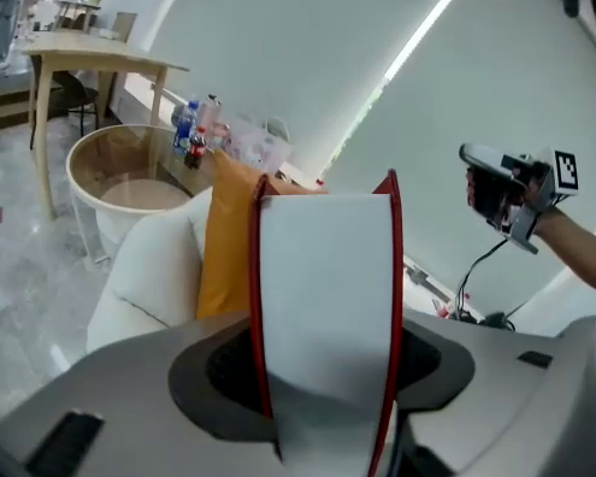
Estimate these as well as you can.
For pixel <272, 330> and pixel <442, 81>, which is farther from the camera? pixel <442, 81>
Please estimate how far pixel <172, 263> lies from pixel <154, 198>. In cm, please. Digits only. 57.7
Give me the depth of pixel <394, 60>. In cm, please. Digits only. 51.9
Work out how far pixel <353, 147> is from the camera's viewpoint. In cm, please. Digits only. 76.2
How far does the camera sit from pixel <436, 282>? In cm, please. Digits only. 93.0
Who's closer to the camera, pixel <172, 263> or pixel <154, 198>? pixel <172, 263>
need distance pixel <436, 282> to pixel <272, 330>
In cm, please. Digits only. 122.5
